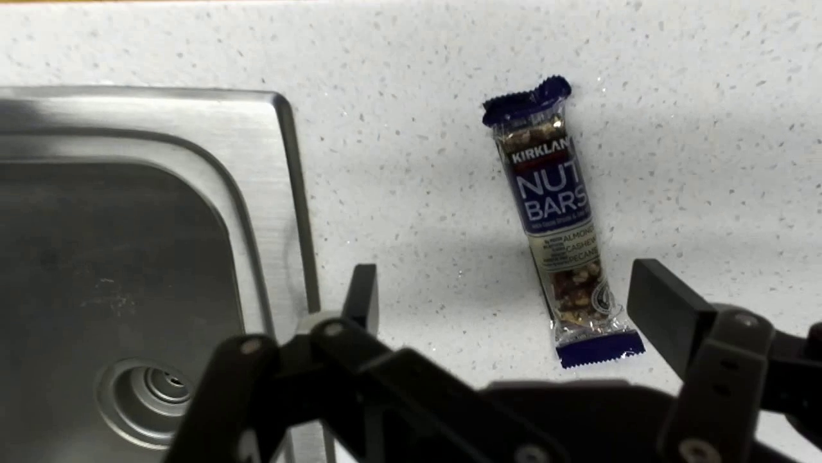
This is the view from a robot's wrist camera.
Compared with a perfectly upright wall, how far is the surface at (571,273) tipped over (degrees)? roughly 81°
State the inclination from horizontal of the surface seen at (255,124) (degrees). roughly 2°
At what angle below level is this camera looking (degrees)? roughly 67°
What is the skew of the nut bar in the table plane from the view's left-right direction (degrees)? roughly 69°
